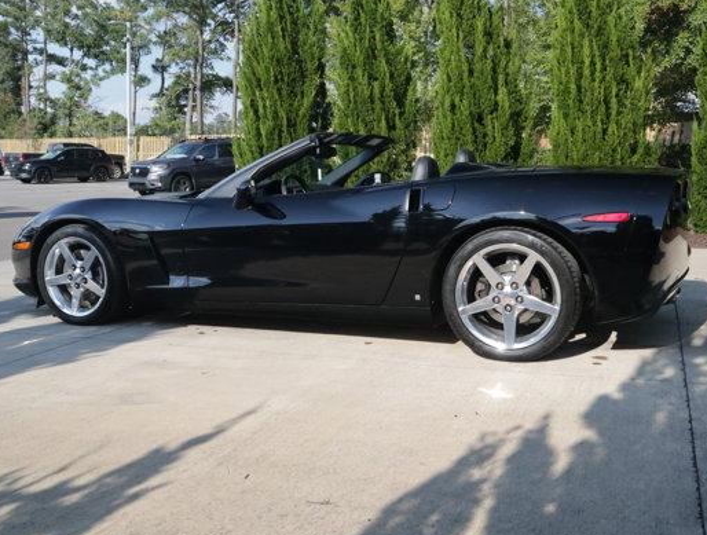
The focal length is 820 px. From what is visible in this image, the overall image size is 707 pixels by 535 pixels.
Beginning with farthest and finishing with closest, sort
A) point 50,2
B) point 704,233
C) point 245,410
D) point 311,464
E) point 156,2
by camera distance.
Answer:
point 50,2, point 156,2, point 704,233, point 245,410, point 311,464

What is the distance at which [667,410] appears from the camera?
3.56 meters

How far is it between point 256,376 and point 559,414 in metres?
1.59

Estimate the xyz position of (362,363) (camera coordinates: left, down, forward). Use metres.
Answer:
(-0.05, 0.53, 4.52)

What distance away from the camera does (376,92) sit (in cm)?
1147

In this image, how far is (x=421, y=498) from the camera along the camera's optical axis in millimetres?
2729

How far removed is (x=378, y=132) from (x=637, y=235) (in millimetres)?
7591

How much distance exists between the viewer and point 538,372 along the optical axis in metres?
4.26

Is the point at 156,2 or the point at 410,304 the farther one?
the point at 156,2

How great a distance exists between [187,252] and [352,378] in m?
1.64

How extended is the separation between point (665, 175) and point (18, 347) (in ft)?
12.8

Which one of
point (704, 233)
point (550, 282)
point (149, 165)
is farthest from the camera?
point (149, 165)

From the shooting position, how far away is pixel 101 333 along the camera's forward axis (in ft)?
17.7

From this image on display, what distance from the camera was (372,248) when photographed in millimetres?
4725

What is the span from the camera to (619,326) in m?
5.25

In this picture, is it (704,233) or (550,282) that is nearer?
(550,282)

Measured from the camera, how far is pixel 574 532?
2.46 metres

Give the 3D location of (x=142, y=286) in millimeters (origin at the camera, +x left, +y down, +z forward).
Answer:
(1391, 127, 5428)

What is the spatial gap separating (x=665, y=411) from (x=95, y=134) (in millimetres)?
65191

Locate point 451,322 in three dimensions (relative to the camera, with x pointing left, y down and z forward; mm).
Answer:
(-549, 307, 4586)

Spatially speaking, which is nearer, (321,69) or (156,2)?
(321,69)

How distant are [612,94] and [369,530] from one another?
28.2ft

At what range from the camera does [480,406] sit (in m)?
3.71
